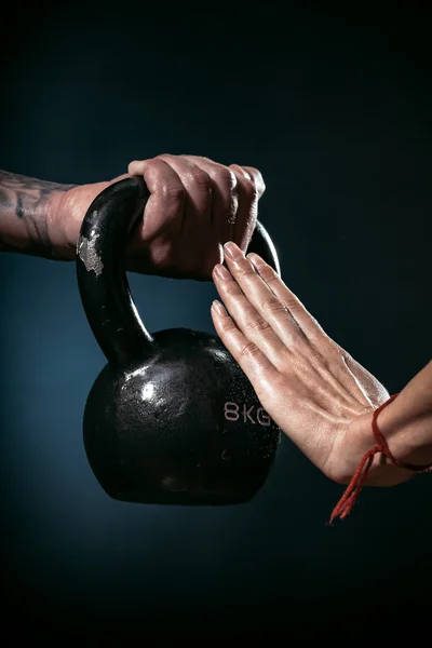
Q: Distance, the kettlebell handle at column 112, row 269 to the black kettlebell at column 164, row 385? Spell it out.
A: Nine centimetres.
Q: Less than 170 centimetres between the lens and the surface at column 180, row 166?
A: Yes.
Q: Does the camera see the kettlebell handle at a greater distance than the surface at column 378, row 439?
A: Yes.
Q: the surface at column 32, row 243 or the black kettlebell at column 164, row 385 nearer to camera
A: The black kettlebell at column 164, row 385.
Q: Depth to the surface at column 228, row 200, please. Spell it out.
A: Eighty-nine centimetres.
